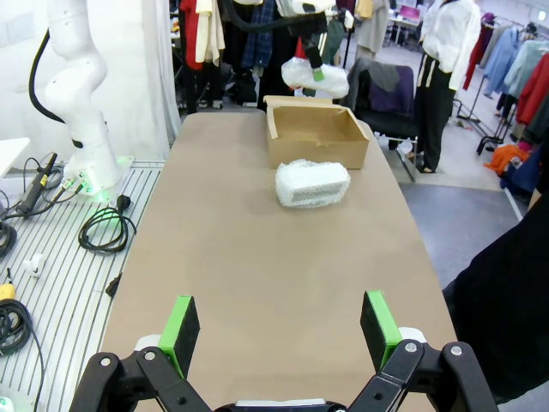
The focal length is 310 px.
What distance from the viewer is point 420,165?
2426mm

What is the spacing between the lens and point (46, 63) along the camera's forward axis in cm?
114.2

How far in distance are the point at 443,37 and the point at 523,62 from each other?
47.94 inches

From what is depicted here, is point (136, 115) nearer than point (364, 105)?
Yes

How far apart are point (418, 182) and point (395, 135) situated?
46.0 centimetres

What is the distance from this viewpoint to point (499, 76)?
2.409 m

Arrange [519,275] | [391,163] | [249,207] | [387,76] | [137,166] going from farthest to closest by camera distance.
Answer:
[391,163] → [387,76] → [137,166] → [249,207] → [519,275]

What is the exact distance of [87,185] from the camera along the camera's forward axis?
818 millimetres

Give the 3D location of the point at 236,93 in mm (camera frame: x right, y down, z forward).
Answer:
(-416, -1270, 3151)

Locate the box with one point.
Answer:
(315, 137)

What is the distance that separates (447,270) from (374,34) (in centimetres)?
194.9

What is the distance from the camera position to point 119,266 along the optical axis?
68.2cm

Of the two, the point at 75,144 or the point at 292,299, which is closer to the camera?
the point at 292,299

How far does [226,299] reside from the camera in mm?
502

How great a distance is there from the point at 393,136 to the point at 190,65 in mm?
1508

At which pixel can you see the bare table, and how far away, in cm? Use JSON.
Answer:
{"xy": [257, 257], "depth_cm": 56.9}

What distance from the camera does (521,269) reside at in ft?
1.432

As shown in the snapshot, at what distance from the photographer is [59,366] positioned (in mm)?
478

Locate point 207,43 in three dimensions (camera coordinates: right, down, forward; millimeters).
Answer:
(-404, -1007, 1636)
